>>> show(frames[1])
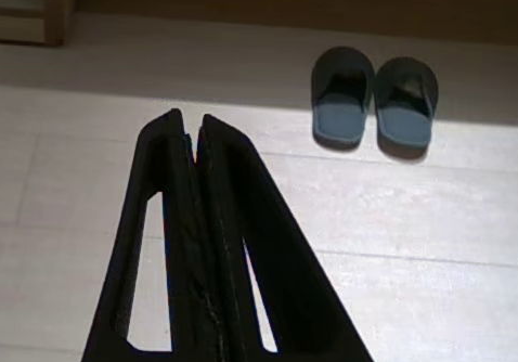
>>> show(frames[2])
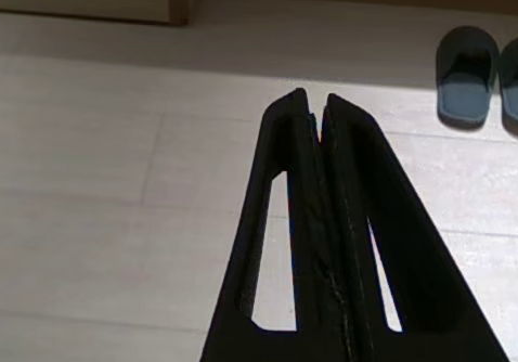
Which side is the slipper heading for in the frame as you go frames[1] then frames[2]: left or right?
right
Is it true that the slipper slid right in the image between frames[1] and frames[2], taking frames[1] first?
yes
